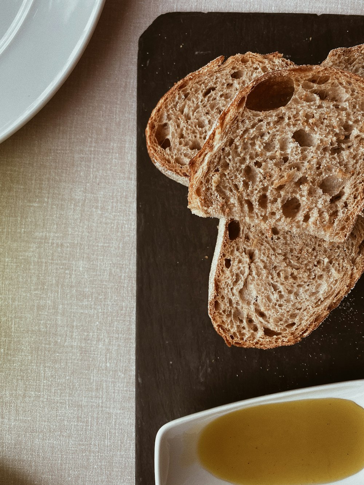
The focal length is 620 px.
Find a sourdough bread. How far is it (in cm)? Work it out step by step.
Pixel: (199, 109)
Endpoints: (151, 158), (275, 52)
Span in pixels = √((275 - 151)² + (158 - 52)²) = 163 px
Real span ≈ 10.3 cm
Distance = focal length · real span / span in pixels = 620 · 10.3 / 163 = 39.2 cm
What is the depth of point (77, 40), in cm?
40.1
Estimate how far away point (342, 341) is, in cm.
40.2
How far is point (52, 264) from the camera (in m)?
0.413
